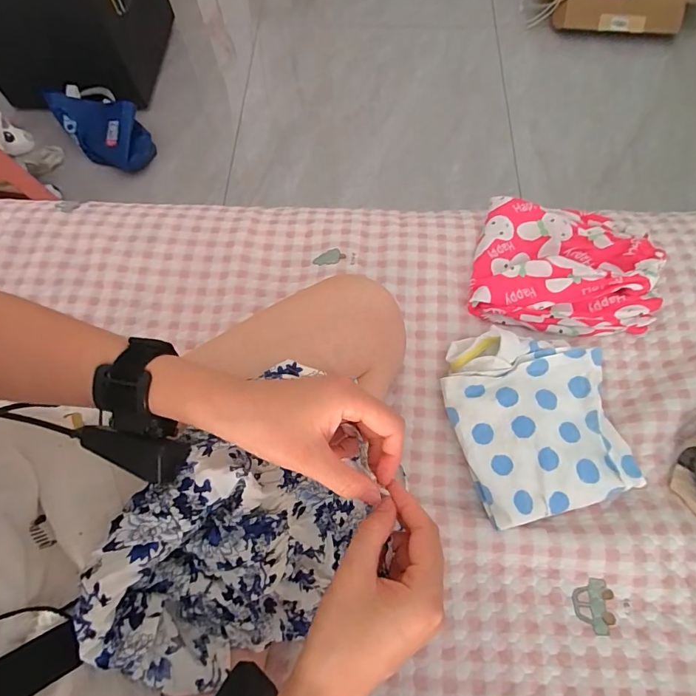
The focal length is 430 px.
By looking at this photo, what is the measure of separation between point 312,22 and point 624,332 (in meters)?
1.70

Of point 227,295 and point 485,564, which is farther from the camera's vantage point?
point 227,295

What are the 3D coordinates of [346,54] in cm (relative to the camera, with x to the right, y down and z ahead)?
(-0.4, -100.1, 149.2)

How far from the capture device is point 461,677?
0.37 m

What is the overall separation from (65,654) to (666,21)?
2.15 metres

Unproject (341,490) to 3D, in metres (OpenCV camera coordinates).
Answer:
(-0.004, 0.091, 0.269)

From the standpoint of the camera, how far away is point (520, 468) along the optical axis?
1.363 feet

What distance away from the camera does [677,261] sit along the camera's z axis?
1.727 ft

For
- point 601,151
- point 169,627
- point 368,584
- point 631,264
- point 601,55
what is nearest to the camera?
point 368,584

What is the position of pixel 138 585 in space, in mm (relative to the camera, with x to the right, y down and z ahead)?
(-159, 182, 323)

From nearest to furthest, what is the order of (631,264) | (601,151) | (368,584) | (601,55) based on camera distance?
(368,584) < (631,264) < (601,151) < (601,55)

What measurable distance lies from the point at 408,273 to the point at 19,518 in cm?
44.8

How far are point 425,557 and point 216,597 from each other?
19.7 cm

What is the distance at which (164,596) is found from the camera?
0.34m

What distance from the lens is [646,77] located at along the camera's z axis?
1.40 m

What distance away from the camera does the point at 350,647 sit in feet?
0.74

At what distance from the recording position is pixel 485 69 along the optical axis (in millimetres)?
1396

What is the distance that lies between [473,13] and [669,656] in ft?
6.04

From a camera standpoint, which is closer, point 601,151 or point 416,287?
point 416,287

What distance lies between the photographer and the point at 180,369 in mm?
287

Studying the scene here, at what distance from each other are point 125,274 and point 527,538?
0.56m

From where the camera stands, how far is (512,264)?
50.3 centimetres

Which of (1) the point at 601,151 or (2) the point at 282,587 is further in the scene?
(1) the point at 601,151
